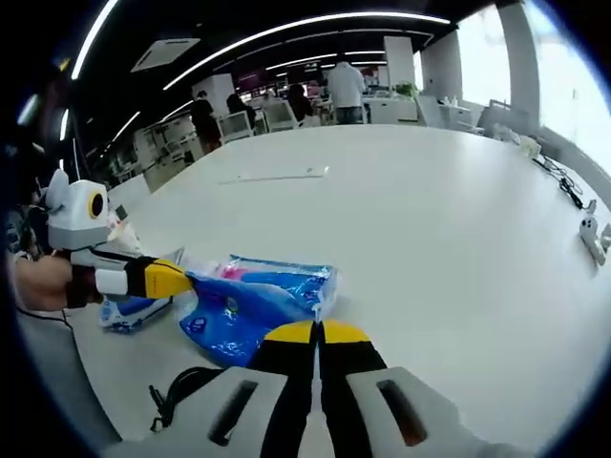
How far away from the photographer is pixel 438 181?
0.33 metres

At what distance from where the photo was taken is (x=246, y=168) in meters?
0.55

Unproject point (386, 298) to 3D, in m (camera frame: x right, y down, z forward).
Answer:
(0.068, 0.063, 0.177)

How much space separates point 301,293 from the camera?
0.462ft

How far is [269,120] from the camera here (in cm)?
246.7

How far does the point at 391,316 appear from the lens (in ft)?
0.53

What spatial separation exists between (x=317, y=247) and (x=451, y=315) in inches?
6.72

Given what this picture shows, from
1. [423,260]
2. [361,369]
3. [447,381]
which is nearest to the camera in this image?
[361,369]

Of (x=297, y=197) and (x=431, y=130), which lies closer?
(x=297, y=197)

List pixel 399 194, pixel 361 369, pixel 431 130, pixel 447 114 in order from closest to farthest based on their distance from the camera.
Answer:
1. pixel 361 369
2. pixel 399 194
3. pixel 431 130
4. pixel 447 114

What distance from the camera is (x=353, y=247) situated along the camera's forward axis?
23.6cm

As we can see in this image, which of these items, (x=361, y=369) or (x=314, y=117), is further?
(x=314, y=117)

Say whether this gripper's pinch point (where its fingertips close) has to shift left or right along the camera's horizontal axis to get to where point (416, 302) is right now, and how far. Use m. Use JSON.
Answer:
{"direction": "right", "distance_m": 0.085}

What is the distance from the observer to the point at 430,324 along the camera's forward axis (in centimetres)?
14.5

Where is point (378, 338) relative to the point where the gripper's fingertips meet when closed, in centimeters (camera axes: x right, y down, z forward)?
(4.3, 3.4, 2.0)

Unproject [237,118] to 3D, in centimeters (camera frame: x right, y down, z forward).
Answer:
(-107.2, -157.7, 234.3)

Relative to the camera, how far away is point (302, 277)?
0.16 meters

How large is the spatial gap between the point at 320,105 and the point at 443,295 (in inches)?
131.65

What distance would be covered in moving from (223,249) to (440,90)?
5186 mm

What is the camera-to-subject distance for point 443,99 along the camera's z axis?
2.11 m

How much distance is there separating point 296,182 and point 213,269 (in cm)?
25.9

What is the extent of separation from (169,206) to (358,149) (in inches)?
21.91

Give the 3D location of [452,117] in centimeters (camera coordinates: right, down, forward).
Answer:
(188.7, -157.2, 196.0)

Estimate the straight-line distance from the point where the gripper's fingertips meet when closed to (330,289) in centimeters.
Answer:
2.3

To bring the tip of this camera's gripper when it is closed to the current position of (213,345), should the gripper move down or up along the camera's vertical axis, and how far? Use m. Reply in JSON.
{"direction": "down", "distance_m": 0.031}

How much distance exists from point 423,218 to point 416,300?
0.14m
